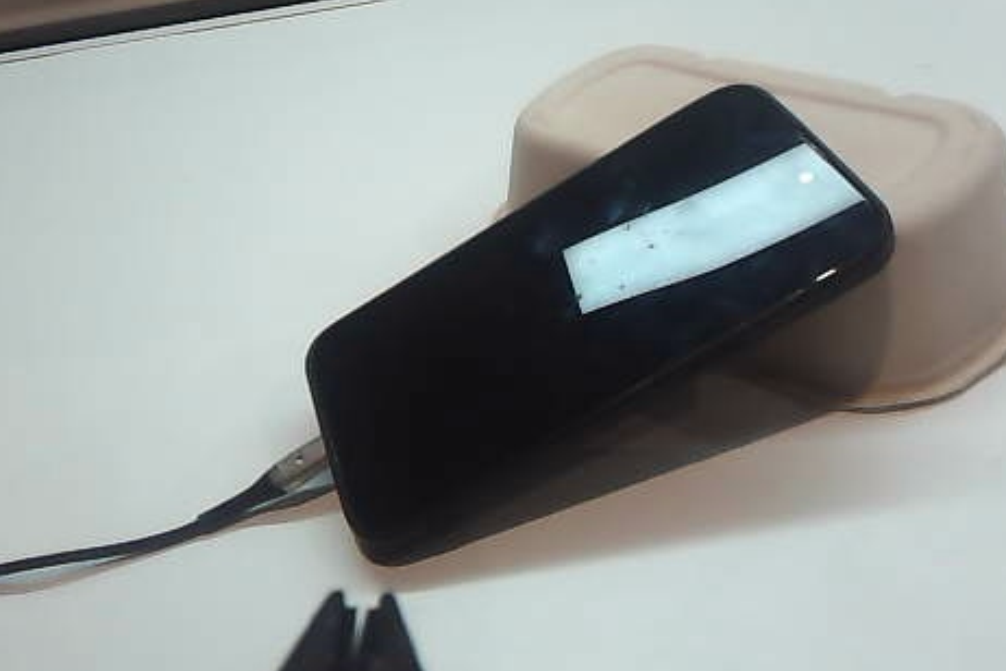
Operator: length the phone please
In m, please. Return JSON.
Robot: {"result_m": 0.161}
